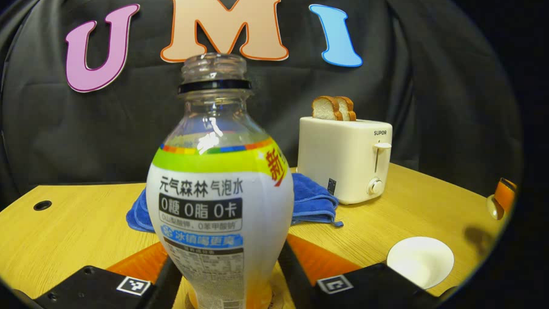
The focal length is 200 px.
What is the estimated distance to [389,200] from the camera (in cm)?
33.7

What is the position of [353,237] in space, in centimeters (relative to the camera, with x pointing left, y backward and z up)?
(-11.5, -23.2, -12.6)

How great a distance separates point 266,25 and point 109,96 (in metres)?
0.56

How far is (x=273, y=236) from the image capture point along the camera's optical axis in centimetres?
8.2

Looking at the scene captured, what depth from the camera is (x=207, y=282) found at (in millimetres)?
85

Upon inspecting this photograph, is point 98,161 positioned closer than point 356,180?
No

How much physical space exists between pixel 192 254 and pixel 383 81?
86.9 centimetres

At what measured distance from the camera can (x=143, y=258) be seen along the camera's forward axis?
0.08 meters

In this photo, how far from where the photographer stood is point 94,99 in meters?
0.38

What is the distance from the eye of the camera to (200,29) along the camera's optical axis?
435 mm

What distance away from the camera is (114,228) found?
201mm

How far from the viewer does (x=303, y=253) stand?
4.30 inches

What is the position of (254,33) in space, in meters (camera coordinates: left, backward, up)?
(0.040, -0.505, 0.436)

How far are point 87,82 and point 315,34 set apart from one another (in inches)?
31.85

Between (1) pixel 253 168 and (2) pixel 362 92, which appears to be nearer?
(1) pixel 253 168

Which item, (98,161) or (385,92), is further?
(385,92)

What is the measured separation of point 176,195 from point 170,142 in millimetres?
28
